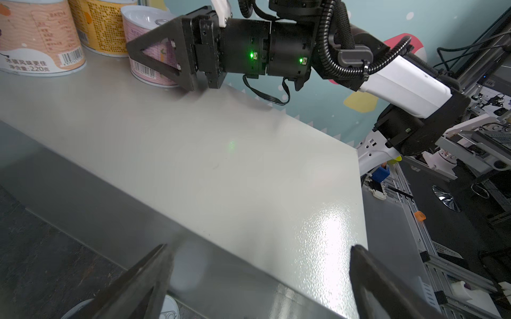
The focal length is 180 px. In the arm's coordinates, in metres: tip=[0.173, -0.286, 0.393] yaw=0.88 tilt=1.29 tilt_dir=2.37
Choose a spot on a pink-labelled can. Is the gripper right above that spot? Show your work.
Pink-labelled can: pixel (155, 55)
Where the gripper would land: (242, 277)
Error right in the image: about -0.123 m
Error up in the image: about 0.193 m
Image right, in the arm's axes = (cos(yaw), sin(yaw)) = (cos(0.88), sin(0.88)) = (0.637, 0.771)
Image up, in the arm's axes = (-sin(yaw), cos(yaw)) = (-0.771, 0.637)
Move = error right * image right + error up * image up = -0.123 * (0.637, 0.771) + 0.193 * (-0.771, 0.637) = (-0.227, 0.028) m
Goal = tip + move = (0.173, -0.286) + (-0.227, 0.028) = (-0.054, -0.258) m
Distance to move = sqrt((-0.227)^2 + 0.028^2) = 0.229 m
Lined up (within 0.02 m)? 0.229 >= 0.02, so no
